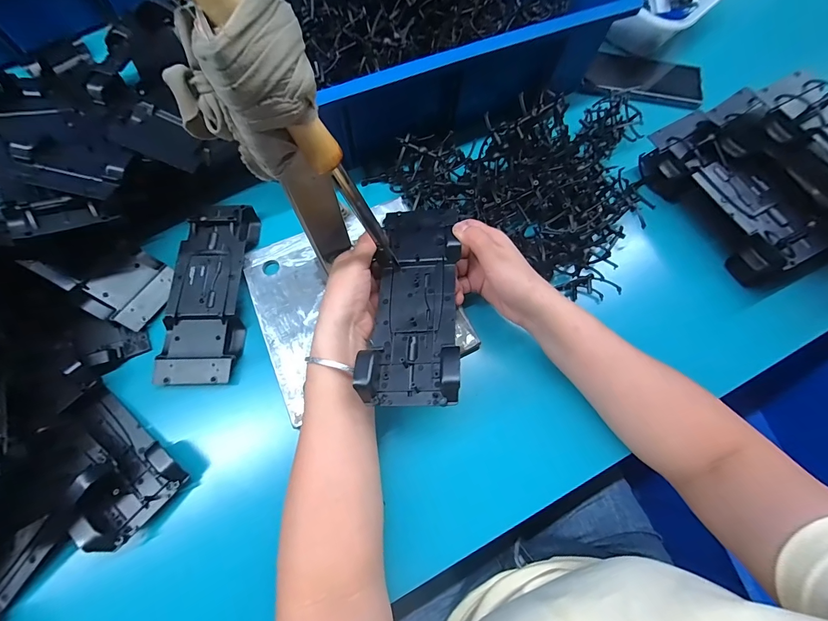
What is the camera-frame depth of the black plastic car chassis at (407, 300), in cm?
30.9
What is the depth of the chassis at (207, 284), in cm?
37.4
